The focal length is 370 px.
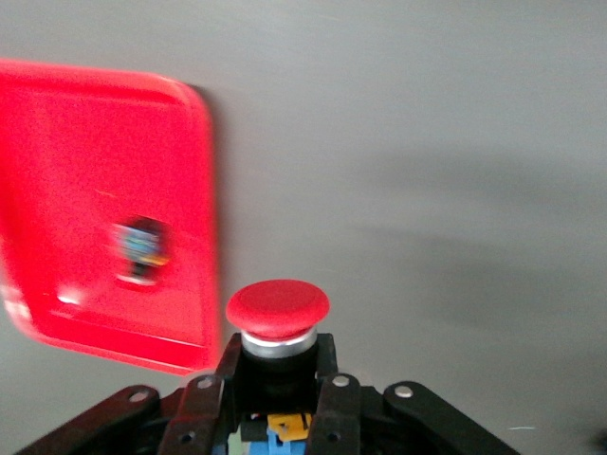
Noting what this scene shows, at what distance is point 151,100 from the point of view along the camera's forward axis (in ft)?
1.092

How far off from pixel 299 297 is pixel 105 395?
527mm

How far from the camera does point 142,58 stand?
1.054 feet

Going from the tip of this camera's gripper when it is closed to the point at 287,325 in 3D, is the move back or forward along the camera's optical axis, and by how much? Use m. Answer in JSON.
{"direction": "back", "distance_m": 0.036}

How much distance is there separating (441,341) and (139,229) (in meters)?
0.327

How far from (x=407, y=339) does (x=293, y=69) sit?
283 mm

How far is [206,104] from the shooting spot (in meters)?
0.327

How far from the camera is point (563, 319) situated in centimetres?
33.7

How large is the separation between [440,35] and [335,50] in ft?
0.259

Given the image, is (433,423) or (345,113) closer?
(433,423)

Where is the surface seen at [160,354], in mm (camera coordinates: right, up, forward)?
(-178, -150, 447)

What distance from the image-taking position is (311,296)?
5.62 inches

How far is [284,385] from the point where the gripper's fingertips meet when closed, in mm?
33

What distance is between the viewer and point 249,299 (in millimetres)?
141

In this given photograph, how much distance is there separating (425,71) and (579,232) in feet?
0.611

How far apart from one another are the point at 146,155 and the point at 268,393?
298mm

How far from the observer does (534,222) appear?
1.012 ft

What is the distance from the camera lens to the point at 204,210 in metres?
0.362

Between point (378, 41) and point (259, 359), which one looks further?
point (378, 41)

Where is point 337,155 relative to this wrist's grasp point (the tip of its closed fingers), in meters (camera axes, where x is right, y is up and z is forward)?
(0.037, 0.128, 0.157)

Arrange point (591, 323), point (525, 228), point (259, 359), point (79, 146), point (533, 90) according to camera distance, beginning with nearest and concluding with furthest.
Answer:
point (259, 359) < point (533, 90) < point (525, 228) < point (591, 323) < point (79, 146)

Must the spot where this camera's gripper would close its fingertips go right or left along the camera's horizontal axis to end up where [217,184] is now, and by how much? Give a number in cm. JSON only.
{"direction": "left", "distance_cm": 7.5}

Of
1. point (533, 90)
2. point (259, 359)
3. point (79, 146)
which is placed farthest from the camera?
point (79, 146)

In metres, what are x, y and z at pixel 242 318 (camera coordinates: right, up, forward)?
(-0.023, -0.031, 0.132)

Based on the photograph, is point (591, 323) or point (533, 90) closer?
point (533, 90)

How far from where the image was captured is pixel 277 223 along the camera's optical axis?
0.359 meters

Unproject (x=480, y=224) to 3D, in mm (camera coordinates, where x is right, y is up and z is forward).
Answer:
(152, 6, 319)
